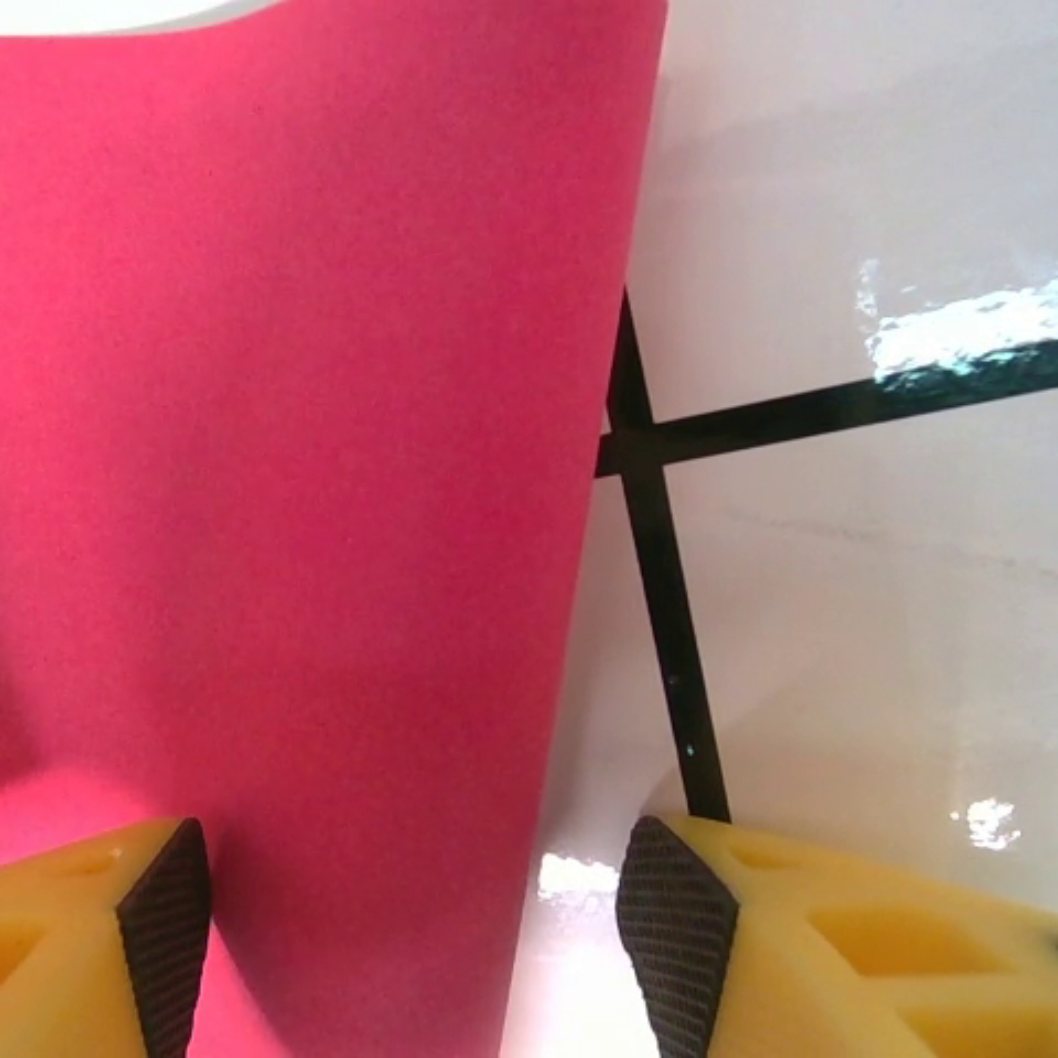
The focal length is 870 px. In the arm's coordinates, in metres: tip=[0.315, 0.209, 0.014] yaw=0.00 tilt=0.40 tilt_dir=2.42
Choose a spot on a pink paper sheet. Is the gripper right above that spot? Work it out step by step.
Pink paper sheet: pixel (245, 298)
Going straight down, the gripper lands at: (427, 853)
Gap right in the picture ≈ -0.017 m
Gap up in the picture ≈ 0.059 m
Picture right, in the arm's axes = (cos(yaw), sin(yaw)) = (cos(0.00), sin(0.00)) = (1.000, 0.000)
Picture up, in the arm's axes = (-sin(yaw), cos(yaw)) = (0.000, 1.000)
Move = gap right × picture right + gap up × picture up = -0.017 × (1.000, 0.000) + 0.059 × (0.000, 1.000) = (-0.017, 0.059) m
Goal = tip + move = (0.315, 0.209) + (-0.017, 0.059) = (0.298, 0.268) m
Distance to move = √((-0.017)² + 0.059²) = 0.061 m
Lined up (within 0.02 m)? 0.061 ≥ 0.02, so no
